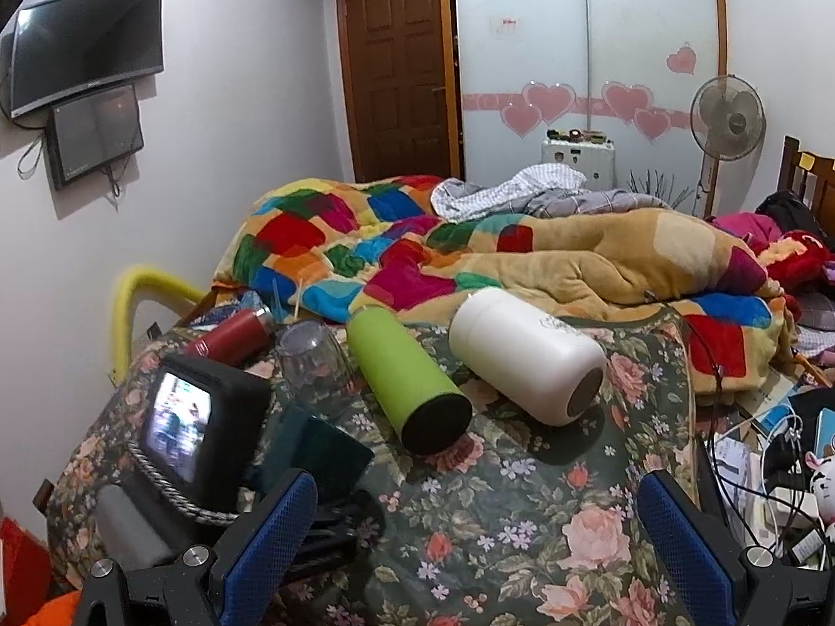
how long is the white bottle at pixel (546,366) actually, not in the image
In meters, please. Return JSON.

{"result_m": 0.143}

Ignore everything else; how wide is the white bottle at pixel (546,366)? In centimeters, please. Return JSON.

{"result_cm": 7.8}

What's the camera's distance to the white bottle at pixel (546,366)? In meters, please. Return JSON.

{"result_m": 0.296}

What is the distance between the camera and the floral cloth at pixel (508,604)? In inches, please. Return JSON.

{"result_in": 8.9}

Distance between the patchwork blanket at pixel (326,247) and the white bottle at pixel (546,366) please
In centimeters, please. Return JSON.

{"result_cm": 72.6}

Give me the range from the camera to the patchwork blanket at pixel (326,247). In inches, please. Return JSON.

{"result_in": 32.9}

